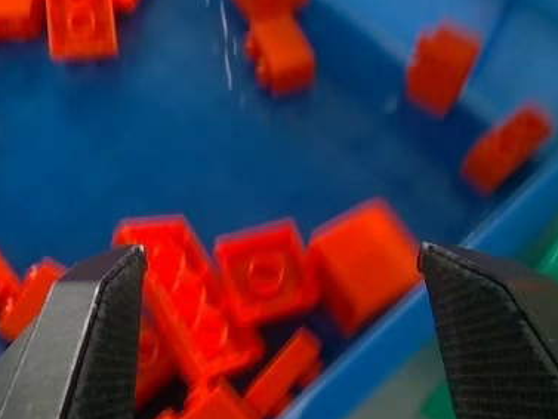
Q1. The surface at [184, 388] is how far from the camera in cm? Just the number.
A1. 18.8

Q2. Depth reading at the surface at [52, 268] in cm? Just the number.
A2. 19.9

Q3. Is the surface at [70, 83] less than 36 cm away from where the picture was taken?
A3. yes

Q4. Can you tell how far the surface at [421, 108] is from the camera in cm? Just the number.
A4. 25.3

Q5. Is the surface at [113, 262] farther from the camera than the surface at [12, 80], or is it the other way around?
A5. surface at [12, 80]

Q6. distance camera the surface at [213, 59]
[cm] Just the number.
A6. 26.8

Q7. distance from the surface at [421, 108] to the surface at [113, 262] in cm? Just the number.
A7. 19.4

